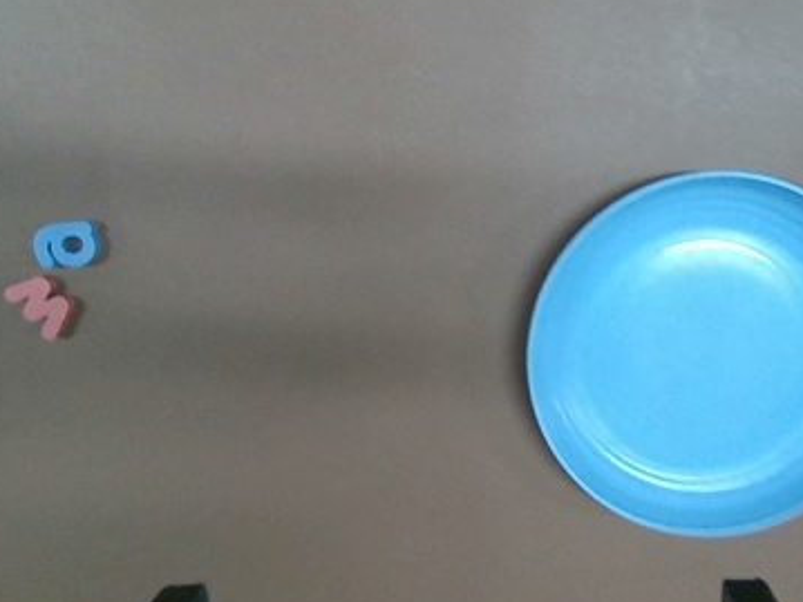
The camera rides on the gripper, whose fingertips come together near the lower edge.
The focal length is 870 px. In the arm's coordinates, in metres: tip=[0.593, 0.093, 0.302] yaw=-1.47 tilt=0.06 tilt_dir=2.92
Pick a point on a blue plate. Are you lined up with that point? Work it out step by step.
Blue plate: at (716, 341)
Spot straight below the gripper: (510, 293)
Error right in the picture ~ 0.112 m
Error up in the picture ~ -0.027 m
Picture right, in the arm's axes = (cos(yaw), sin(yaw)) = (cos(-1.47), sin(-1.47)) = (0.101, -0.995)
Picture up, in the arm's axes = (-sin(yaw), cos(yaw)) = (0.995, 0.101)
Move = error right * picture right + error up * picture up = 0.112 * (0.101, -0.995) + (-0.027) * (0.995, 0.101) = (-0.016, -0.114) m
New position = tip + move = (0.593, 0.093) + (-0.016, -0.114) = (0.577, -0.021) m
Length of the move = sqrt((-0.016)**2 + (-0.114)**2) = 0.115 m
Lined up (within 0.02 m)? 0.115 >= 0.02, so no
